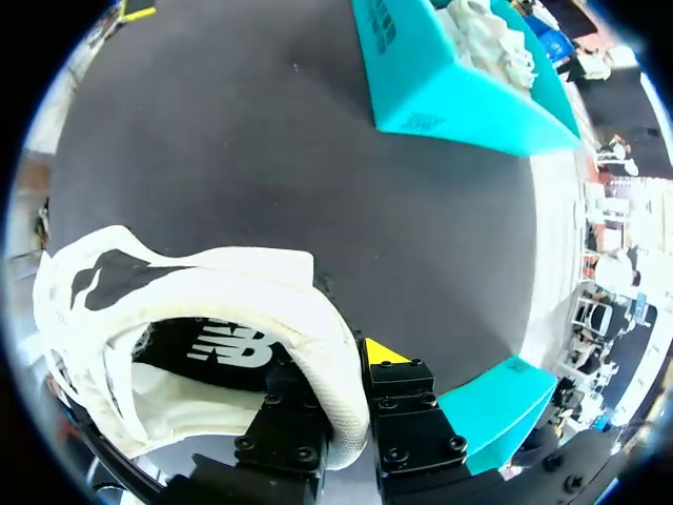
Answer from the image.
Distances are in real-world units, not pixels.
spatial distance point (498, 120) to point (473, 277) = 216 millimetres
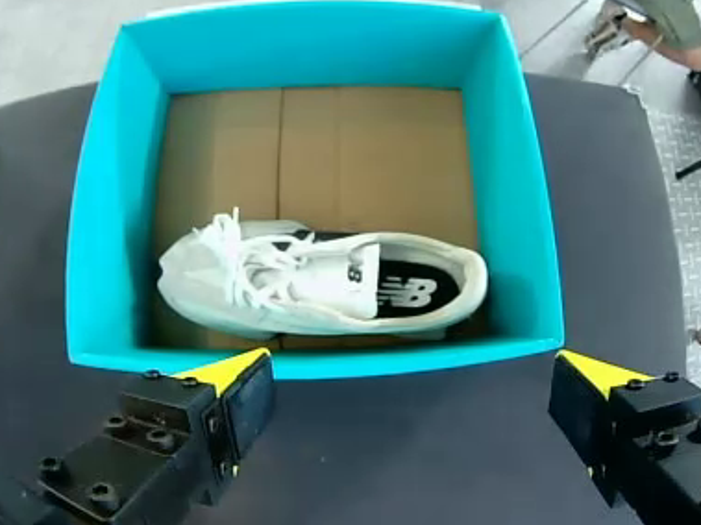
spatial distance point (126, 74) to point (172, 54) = 57 millimetres
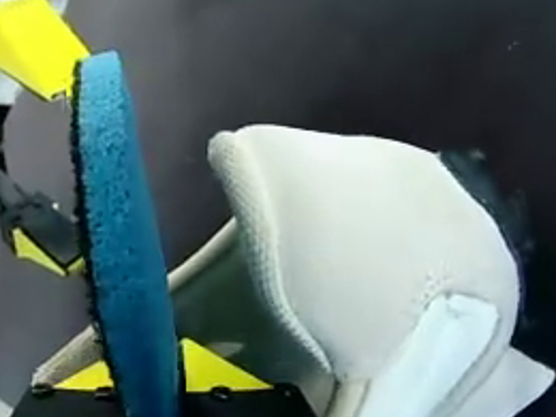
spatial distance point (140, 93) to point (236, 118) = 143 millimetres
